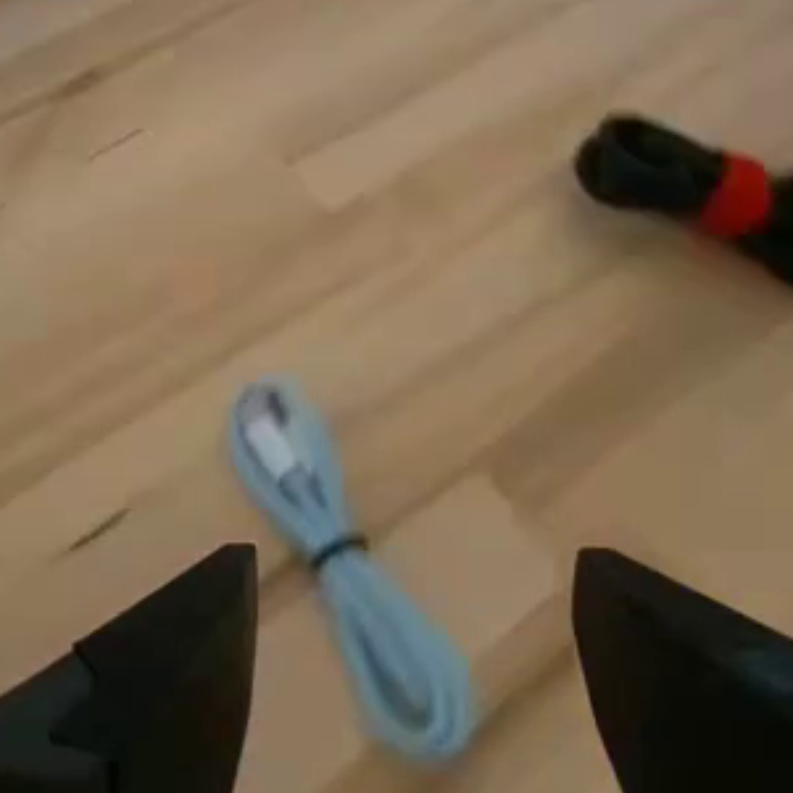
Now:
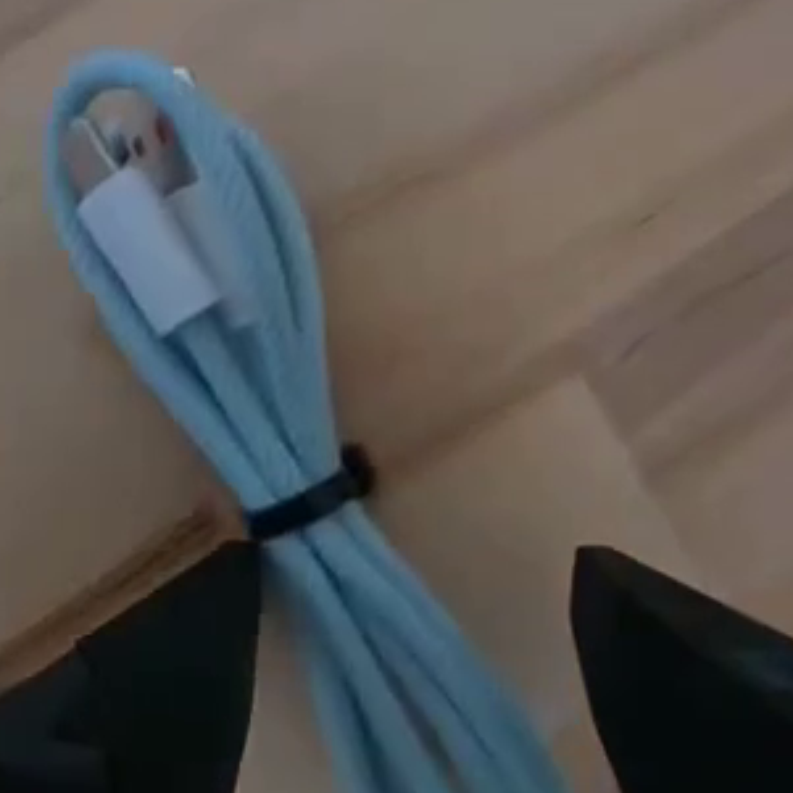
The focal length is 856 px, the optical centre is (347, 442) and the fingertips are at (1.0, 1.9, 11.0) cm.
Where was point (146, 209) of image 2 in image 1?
[271, 429]
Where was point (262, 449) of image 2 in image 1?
[319, 523]
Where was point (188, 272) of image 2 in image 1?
[287, 452]
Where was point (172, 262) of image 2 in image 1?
[281, 448]
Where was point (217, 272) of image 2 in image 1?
[297, 451]
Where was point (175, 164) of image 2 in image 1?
[284, 413]
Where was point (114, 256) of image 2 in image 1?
[257, 448]
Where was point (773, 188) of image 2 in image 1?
[559, 386]
